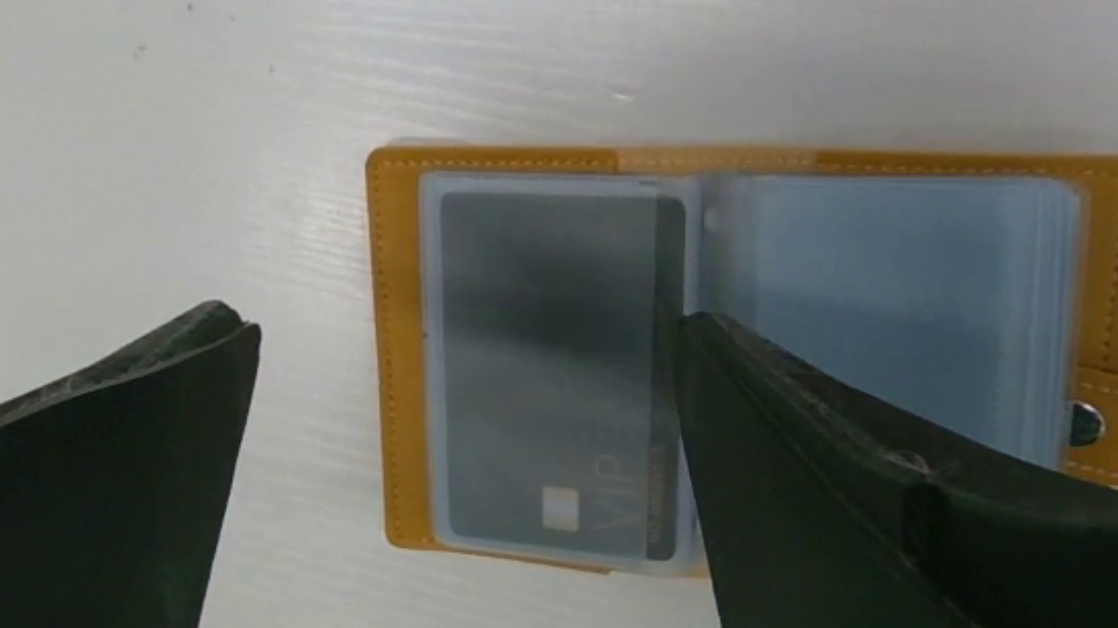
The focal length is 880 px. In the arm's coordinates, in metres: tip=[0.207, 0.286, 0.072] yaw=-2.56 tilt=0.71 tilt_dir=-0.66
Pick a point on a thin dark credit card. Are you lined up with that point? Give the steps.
Thin dark credit card: pixel (562, 266)
Where the gripper would land if lowered vertically: (527, 254)
Gap right in the picture ≈ 0.008 m
Gap up in the picture ≈ -0.002 m
Picture right, in the arm's axes = (cos(yaw), sin(yaw)) = (cos(-2.56), sin(-2.56)) = (-0.836, -0.549)
Picture up, in the arm's axes = (-sin(yaw), cos(yaw)) = (0.549, -0.836)
Move = gap right * picture right + gap up * picture up = 0.008 * (-0.836, -0.549) + (-0.002) * (0.549, -0.836) = (-0.008, -0.003) m
Target = tip + move = (0.207, 0.286) + (-0.008, -0.003) = (0.199, 0.283) m
Distance to move = sqrt((-0.008)^2 + (-0.003)^2) = 0.009 m
Lined up (within 0.02 m)? 0.009 < 0.02, so yes
